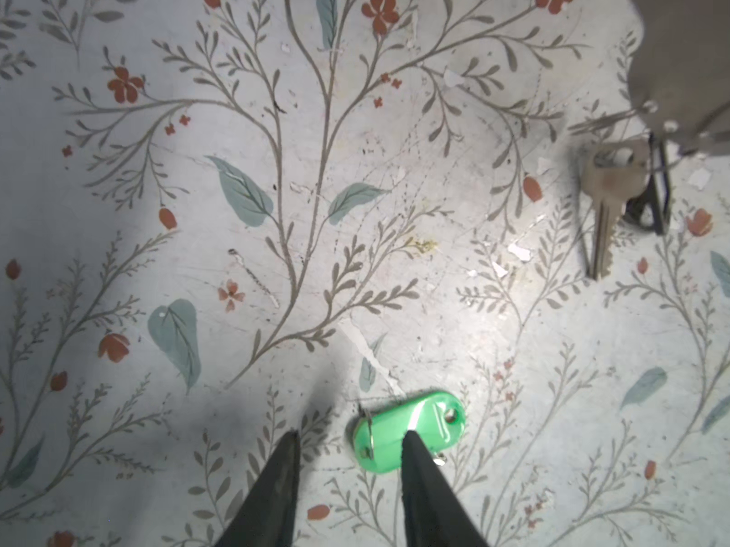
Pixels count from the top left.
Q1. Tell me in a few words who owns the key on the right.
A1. Can't tell from the photo.

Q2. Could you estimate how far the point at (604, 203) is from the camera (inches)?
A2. Its depth is about 5.5 inches.

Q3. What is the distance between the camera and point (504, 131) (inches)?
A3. 5.4 inches or so.

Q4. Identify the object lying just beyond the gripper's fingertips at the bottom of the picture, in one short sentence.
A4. It is a plastic key tag with a hole at one end.

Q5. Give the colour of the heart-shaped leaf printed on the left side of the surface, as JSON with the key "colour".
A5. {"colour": "grey-green"}

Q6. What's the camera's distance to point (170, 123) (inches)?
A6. Around 4.7 inches.

